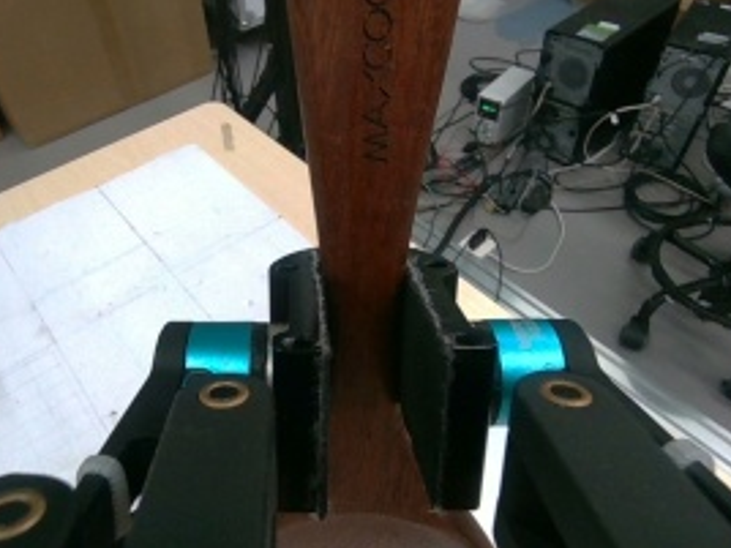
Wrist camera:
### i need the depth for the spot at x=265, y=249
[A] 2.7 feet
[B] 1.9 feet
B

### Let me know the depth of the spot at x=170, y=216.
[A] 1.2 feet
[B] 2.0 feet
B

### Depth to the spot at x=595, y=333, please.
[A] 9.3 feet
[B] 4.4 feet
B

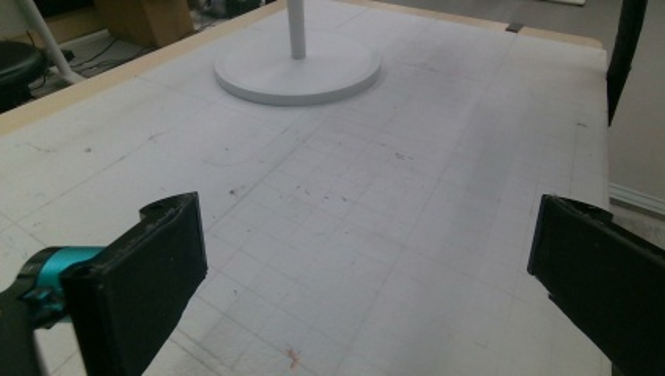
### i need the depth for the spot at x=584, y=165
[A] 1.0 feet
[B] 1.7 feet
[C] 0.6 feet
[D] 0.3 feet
A

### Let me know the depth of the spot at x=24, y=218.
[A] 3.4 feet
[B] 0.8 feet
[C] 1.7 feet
B

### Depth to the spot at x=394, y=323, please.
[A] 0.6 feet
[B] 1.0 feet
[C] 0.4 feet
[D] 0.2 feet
A

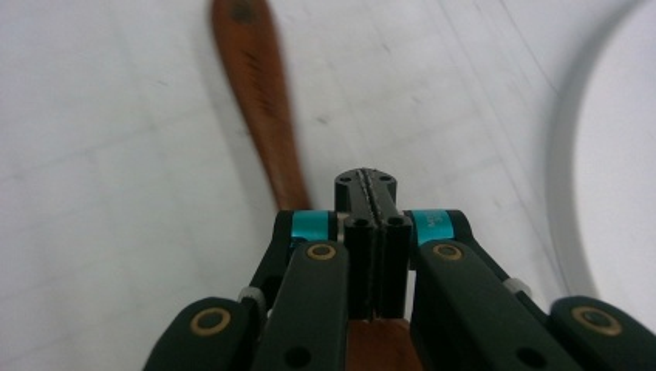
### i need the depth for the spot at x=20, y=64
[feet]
0.4 feet

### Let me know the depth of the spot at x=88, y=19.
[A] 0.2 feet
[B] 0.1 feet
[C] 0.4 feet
C

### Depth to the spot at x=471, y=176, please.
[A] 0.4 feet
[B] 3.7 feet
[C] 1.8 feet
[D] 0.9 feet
A

